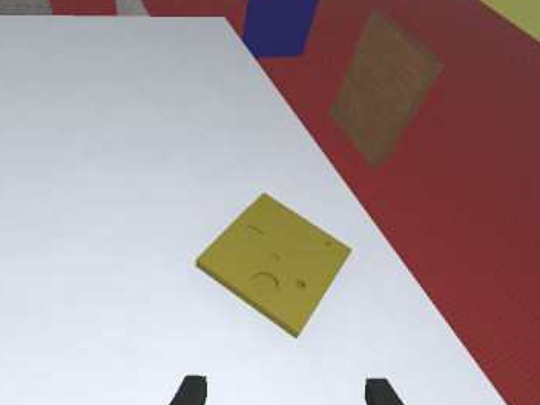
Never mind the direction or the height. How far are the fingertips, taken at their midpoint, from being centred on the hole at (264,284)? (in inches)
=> 6
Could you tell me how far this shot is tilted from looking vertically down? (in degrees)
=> 42
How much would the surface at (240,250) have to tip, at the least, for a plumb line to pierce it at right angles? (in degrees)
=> 0
